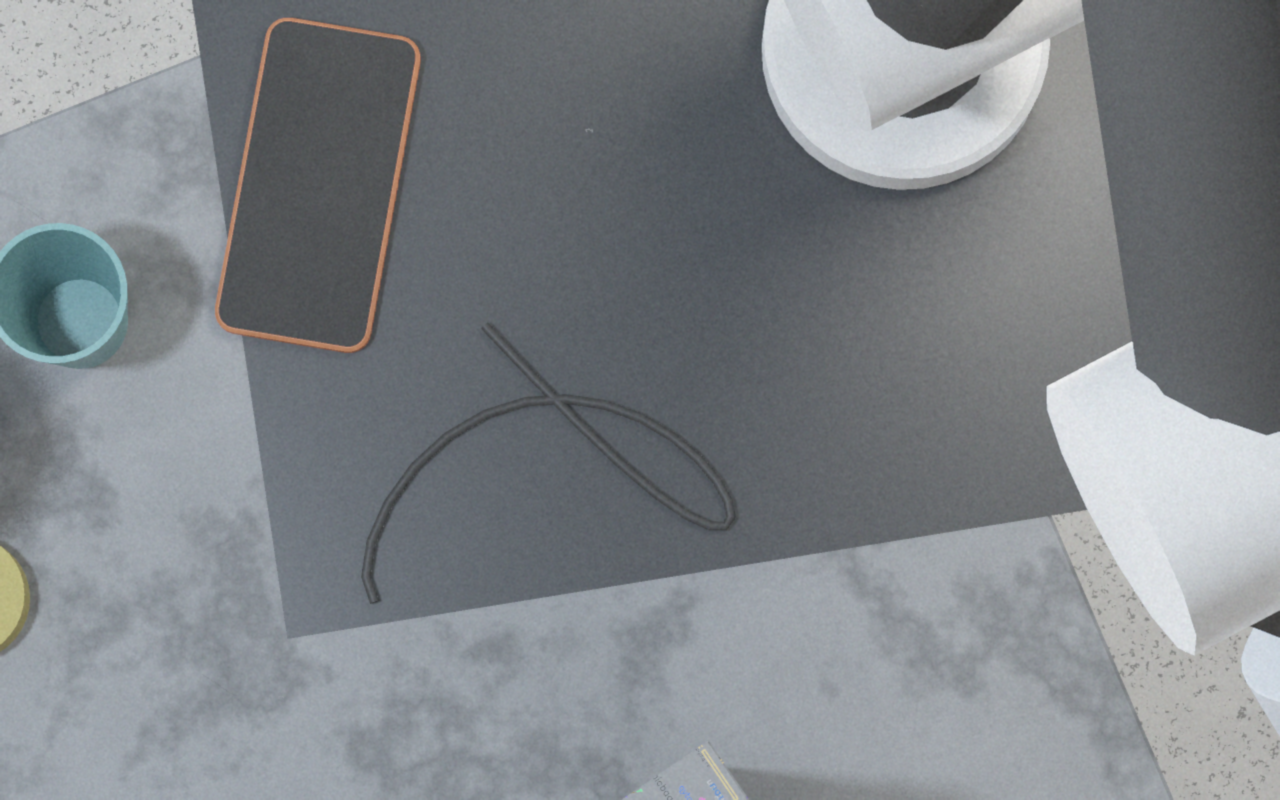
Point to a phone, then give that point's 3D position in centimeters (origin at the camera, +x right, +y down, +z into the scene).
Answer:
[317,185], at (-15.6, -10.4, 194.8)

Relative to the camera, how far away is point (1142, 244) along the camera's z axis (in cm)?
131.5

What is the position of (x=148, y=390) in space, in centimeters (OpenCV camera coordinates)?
(-23.8, -0.5, 194.2)

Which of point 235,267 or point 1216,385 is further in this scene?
point 235,267

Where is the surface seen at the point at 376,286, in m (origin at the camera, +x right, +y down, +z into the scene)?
(-0.127, -0.055, 1.942)

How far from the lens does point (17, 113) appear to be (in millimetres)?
2651

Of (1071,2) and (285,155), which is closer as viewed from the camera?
(1071,2)

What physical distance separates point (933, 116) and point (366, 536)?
33.9cm

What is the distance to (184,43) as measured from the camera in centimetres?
265.8

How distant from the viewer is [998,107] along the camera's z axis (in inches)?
75.90

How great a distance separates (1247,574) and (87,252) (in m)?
0.730

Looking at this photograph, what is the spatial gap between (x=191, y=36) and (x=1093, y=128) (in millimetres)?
875

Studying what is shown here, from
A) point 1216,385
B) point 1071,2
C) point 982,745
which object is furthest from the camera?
point 982,745

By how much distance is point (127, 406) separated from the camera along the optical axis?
194.1cm

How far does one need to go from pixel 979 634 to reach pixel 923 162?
0.748 ft

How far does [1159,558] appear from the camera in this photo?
4.432ft

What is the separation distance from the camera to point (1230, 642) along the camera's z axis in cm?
260.5

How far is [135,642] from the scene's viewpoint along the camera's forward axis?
75.79 inches
